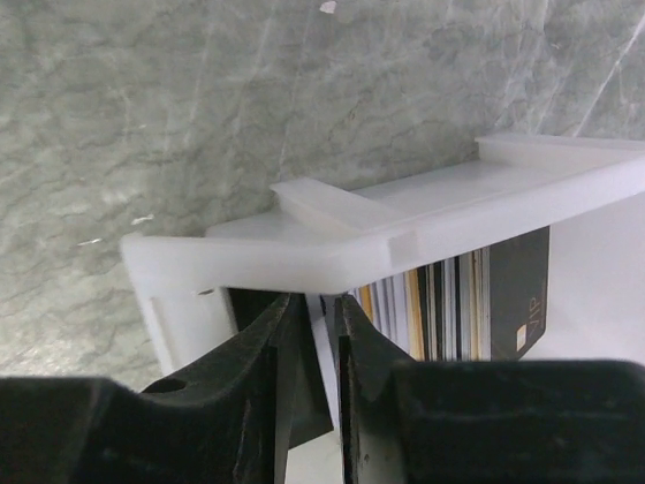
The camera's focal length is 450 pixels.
What's the 3D distance the spot at [471, 335] to the spot at [605, 286]? [inches] Digits only.

2.4

Would you say the spot at [482, 81] is behind the white rectangular plastic tray at [336, 222], depth-wise, from the camera's view?

Yes

Order the spot at [605, 286] and the spot at [68, 51] by distance to the camera: which is closest?

spot at [68, 51]

Report the depth value at the spot at [548, 75]. [inches] Digits only.

7.8

how far between the white rectangular plastic tray at [336, 222] and the spot at [482, 81]
[inches] Digits only.

4.4

Compared with the spot at [596, 87], is the spot at [452, 241] farther from the camera?

No

